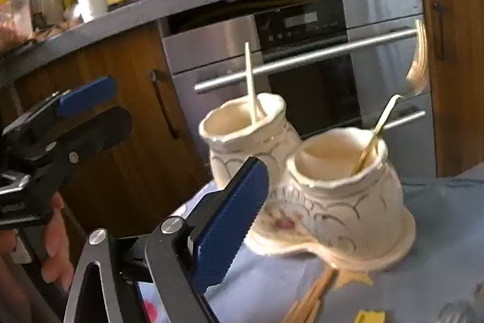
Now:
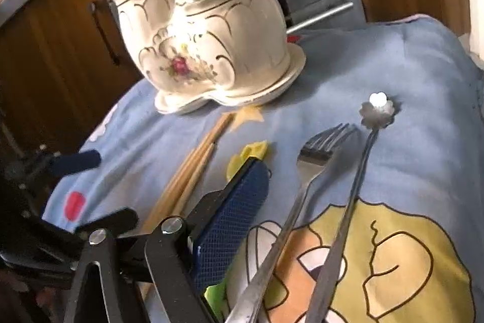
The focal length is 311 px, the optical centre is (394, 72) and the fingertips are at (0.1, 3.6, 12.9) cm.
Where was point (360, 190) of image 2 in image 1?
out of view
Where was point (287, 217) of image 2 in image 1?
out of view
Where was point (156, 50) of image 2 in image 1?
[262, 209]
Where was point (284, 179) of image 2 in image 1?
out of view
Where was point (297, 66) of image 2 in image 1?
[408, 235]
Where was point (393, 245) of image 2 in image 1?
out of view
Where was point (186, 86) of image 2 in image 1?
[287, 237]
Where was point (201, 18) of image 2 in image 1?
[327, 203]
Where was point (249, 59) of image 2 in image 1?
[371, 238]
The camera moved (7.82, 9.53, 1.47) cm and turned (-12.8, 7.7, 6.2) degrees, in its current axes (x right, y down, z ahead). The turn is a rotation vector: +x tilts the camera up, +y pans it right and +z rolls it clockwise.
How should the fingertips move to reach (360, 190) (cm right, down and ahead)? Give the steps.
Match in image 1: out of view, so can't triangulate
Depth by eye ≈ 17.6 cm
Right of the camera ≈ -2.0 cm
Down from the camera ≈ 7.0 cm
Offset = (right, down, depth) - fingertips = (-2.0, 7.0, 17.6) - (0.1, 3.6, 12.9) = (-2.1, 3.4, 4.7) cm
Between the fingers? no
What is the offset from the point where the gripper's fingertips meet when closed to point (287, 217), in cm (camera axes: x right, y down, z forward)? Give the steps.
Match in image 1: out of view, so can't triangulate
Depth by eye ≈ 16.5 cm
Right of the camera ≈ -6.4 cm
Down from the camera ≈ 8.8 cm
Offset = (right, down, depth) - fingertips = (-6.4, 8.8, 16.5) - (0.1, 3.6, 12.9) = (-6.5, 5.2, 3.6) cm
Between the fingers? no
